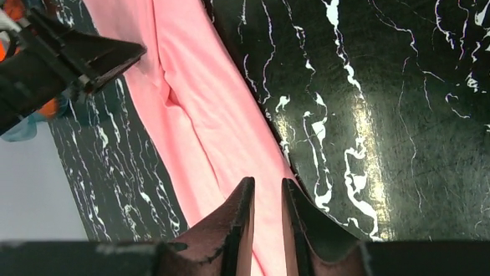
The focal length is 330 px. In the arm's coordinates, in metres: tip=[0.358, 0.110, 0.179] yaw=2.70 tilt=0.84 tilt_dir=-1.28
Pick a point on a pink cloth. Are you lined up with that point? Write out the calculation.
Pink cloth: at (201, 116)
Spot straight below the gripper: (387, 119)
Offset right in the picture ~ -0.227 m
Offset up in the picture ~ -0.023 m
Picture right, in the arm's axes = (cos(yaw), sin(yaw)) = (cos(2.70), sin(2.70)) = (-0.904, 0.427)
Picture up, in the arm's axes = (-sin(yaw), cos(yaw)) = (-0.427, -0.904)
Move = offset right * picture right + offset up * picture up = -0.227 * (-0.904, 0.427) + (-0.023) * (-0.427, -0.904) = (0.215, -0.076) m
Goal = tip + move = (0.358, 0.110) + (0.215, -0.076) = (0.573, 0.034) m
Distance to move = sqrt(0.215**2 + (-0.076)**2) = 0.228 m
Lined up (within 0.02 m)? 0.228 >= 0.02, so no
